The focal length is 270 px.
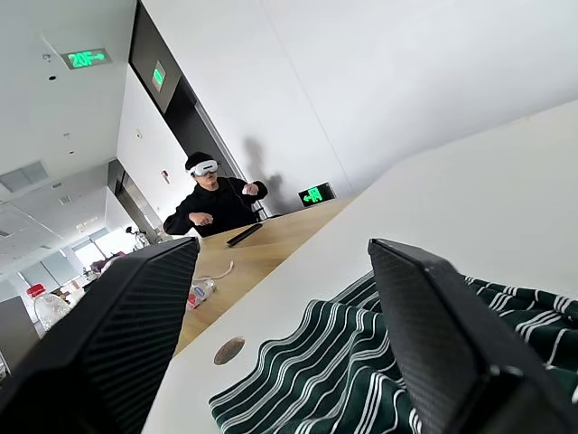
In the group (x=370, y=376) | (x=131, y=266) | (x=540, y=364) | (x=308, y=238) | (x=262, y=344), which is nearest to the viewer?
(x=540, y=364)

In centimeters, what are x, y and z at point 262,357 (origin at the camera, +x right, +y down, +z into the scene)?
(-3.4, 14.5, 31.5)

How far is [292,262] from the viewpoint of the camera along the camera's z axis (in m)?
0.56

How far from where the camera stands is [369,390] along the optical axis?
0.21m

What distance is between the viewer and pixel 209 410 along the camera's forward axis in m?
0.28

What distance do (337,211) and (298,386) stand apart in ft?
1.60

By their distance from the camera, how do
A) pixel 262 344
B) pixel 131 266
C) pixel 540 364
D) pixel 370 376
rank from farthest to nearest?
pixel 262 344 → pixel 370 376 → pixel 131 266 → pixel 540 364

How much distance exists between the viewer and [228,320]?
1.515 ft

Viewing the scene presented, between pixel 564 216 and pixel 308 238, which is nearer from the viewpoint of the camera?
pixel 564 216

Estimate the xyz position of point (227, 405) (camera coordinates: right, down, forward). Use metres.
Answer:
(-0.065, 0.176, 0.279)

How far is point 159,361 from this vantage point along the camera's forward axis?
0.234 feet

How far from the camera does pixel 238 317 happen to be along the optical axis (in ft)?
1.49

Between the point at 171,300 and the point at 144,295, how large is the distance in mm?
12

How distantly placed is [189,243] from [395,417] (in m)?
0.18

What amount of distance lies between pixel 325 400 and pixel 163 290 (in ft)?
0.66

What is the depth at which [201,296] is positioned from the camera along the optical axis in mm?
636

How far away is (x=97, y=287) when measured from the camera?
0.06 metres

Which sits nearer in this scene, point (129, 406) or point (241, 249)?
point (129, 406)

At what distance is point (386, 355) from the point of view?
0.23 m

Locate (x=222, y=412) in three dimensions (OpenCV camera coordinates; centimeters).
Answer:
(-6.8, 17.9, 27.2)

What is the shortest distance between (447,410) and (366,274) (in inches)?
12.67

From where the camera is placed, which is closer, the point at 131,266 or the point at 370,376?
the point at 131,266

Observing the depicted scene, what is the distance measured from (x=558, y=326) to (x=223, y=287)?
589 mm
